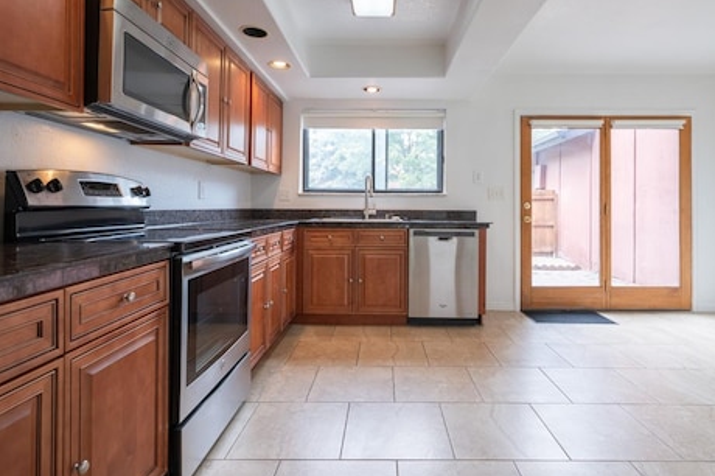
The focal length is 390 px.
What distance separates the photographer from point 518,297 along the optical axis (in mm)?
3930

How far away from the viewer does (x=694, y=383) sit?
2265 mm

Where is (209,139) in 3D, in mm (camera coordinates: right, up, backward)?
(-864, 592, -2338)

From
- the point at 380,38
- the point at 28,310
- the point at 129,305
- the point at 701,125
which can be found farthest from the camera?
the point at 701,125

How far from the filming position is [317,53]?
10.5 ft

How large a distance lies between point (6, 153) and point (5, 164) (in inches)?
1.6

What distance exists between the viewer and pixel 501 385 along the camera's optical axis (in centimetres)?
229

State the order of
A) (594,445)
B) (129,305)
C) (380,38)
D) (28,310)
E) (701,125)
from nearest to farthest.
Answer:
(28,310) → (129,305) → (594,445) → (380,38) → (701,125)

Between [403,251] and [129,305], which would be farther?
[403,251]

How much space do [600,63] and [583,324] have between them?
243 cm

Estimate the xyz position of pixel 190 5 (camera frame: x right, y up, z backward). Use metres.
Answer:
(-0.87, 1.22, -2.02)

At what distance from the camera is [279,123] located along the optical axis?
3.85 m

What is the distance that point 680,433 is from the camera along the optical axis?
5.84ft

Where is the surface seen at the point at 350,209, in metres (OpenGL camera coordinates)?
(-0.06, 0.31, -4.07)

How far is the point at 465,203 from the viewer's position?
12.9 feet

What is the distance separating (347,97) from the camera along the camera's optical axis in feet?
12.6

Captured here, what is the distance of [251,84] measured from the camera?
304 centimetres

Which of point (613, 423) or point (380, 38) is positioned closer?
point (613, 423)

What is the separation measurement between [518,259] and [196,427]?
324cm

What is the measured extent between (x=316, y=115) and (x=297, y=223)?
4.05 ft

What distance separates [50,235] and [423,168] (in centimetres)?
317

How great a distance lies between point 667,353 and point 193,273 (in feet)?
10.3

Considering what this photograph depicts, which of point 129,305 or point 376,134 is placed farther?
point 376,134
